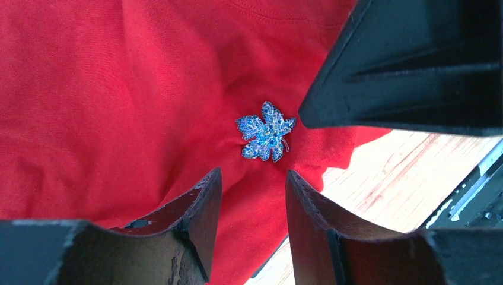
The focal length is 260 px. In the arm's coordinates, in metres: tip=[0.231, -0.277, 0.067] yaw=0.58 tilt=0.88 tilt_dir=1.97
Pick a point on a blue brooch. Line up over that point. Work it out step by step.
Blue brooch: at (267, 133)
Where the gripper would land: (243, 168)
Error right in the picture ≈ 0.015 m
Error up in the picture ≈ 0.025 m
Picture right, in the arm's axes = (cos(yaw), sin(yaw)) = (cos(0.58), sin(0.58)) = (0.836, 0.548)
Picture up, in the arm's axes = (-sin(yaw), cos(yaw)) = (-0.548, 0.836)
Move = error right × picture right + error up × picture up = 0.015 × (0.836, 0.548) + 0.025 × (-0.548, 0.836) = (-0.001, 0.029) m
New position = tip + move = (0.231, -0.277) + (-0.001, 0.029) = (0.230, -0.248) m
Length of the move = √((-0.001)² + 0.029²) = 0.029 m
Lined up before moving (within 0.02 m)? 0.029 ≥ 0.02, so no
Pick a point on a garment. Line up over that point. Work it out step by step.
Garment: at (133, 76)
Where the gripper would land: (243, 168)
Error right in the picture ≈ -0.072 m
Error up in the picture ≈ 0.059 m
Picture right, in the arm's axes = (cos(yaw), sin(yaw)) = (cos(0.58), sin(0.58)) = (0.836, 0.548)
Picture up, in the arm's axes = (-sin(yaw), cos(yaw)) = (-0.548, 0.836)
Move = error right × picture right + error up × picture up = -0.072 × (0.836, 0.548) + 0.059 × (-0.548, 0.836) = (-0.093, 0.010) m
New position = tip + move = (0.231, -0.277) + (-0.093, 0.010) = (0.138, -0.267) m
Length of the move = √((-0.093)² + 0.010²) = 0.094 m
Lined up before moving (within 0.02 m)? 0.094 ≥ 0.02, so no
